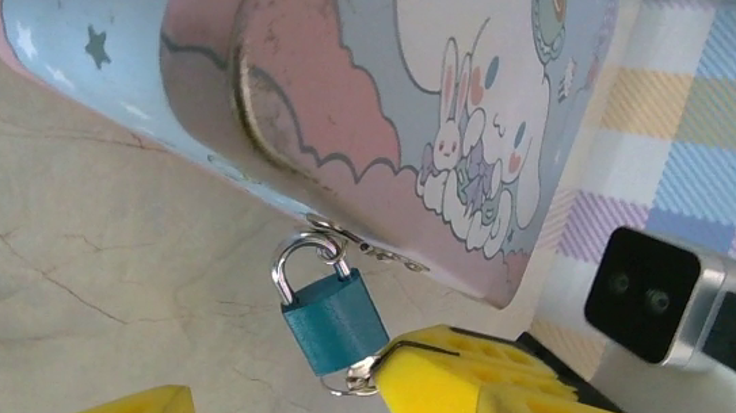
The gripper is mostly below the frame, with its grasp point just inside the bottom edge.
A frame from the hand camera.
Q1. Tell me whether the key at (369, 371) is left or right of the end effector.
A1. Right, I think.

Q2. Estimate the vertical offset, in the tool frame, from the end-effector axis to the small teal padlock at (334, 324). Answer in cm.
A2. The gripper's vertical error to the small teal padlock at (334, 324), expressed in its own frame, is 2 cm down.

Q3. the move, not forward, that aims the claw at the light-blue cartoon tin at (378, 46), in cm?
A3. It needs 1 cm right and 6 cm up.

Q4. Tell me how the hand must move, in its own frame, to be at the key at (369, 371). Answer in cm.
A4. Measured from the fingertips in the tool frame, the key at (369, 371) lies 1 cm right, 4 cm down and 6 cm forward.

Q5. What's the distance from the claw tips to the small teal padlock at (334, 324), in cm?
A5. The small teal padlock at (334, 324) is 6 cm away.

